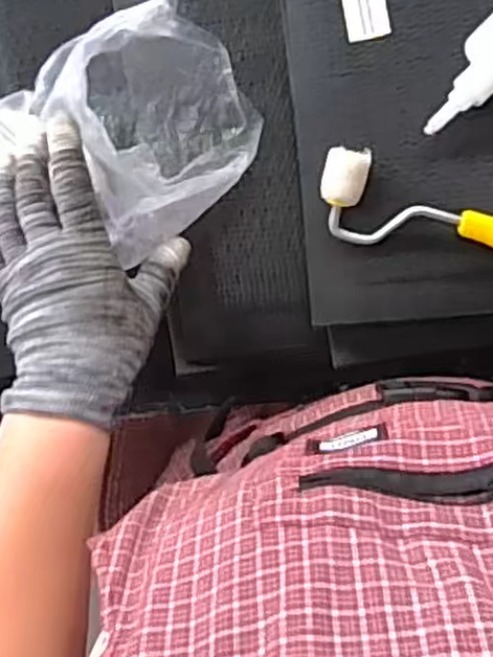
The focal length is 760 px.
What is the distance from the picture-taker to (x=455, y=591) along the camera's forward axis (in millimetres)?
261

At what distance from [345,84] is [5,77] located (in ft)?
0.76

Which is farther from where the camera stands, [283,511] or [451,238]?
[451,238]

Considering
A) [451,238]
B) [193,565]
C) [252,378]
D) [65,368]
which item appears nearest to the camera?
[193,565]

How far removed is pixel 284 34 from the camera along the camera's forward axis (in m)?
0.49

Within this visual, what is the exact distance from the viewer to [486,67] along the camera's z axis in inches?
18.12

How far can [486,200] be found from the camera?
0.47 metres

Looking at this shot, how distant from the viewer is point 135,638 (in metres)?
0.28

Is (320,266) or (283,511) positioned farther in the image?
(320,266)

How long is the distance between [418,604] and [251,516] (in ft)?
0.23

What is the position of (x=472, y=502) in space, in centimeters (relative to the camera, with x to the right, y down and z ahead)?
(8.6, 6.7, 30.9)

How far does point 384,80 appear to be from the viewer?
479mm

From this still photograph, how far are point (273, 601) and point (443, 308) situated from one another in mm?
273

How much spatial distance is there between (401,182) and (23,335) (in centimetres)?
24.8

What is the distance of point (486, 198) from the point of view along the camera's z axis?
472 mm

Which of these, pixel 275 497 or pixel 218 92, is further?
pixel 218 92

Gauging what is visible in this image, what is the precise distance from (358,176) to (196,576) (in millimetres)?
271

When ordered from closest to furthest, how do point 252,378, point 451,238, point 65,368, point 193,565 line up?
point 193,565 < point 65,368 < point 451,238 < point 252,378

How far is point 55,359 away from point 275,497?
0.529ft

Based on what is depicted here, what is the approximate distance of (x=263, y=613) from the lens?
0.873 ft

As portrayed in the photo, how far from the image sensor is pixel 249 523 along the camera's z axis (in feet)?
0.98

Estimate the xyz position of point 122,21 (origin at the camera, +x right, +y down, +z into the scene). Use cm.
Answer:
(-7.0, -17.4, 41.6)

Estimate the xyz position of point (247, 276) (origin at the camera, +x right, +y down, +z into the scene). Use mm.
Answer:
(0, -35, 503)
